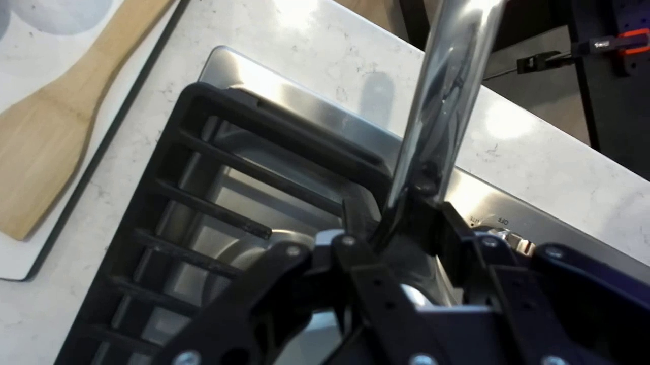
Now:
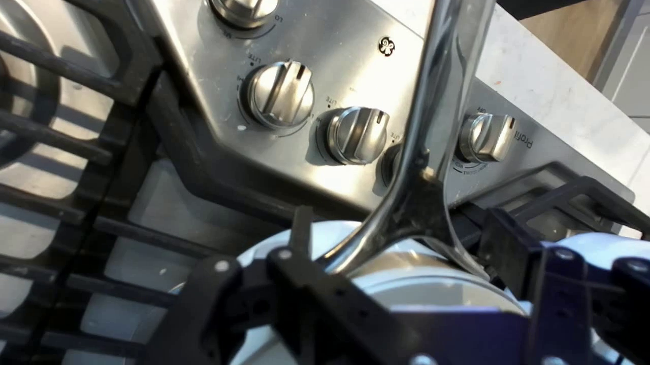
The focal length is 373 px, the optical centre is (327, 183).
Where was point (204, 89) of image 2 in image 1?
hidden
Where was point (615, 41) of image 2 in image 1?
out of view
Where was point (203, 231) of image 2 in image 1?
out of view
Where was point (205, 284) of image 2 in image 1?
on the gripper
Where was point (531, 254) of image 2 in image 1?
on the gripper
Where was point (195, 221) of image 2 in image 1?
out of view
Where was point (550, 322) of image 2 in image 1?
on the gripper
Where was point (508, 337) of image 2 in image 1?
on the gripper
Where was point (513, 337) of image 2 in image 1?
on the gripper
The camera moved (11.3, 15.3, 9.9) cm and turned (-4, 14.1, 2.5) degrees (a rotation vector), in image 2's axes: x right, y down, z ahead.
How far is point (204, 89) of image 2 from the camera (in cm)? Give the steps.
Same point in image 1: hidden, so can't triangulate
Depth by eye: about 24.4 cm
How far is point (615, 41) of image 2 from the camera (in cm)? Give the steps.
Same point in image 1: out of view, so can't triangulate
Depth by eye: about 192.5 cm
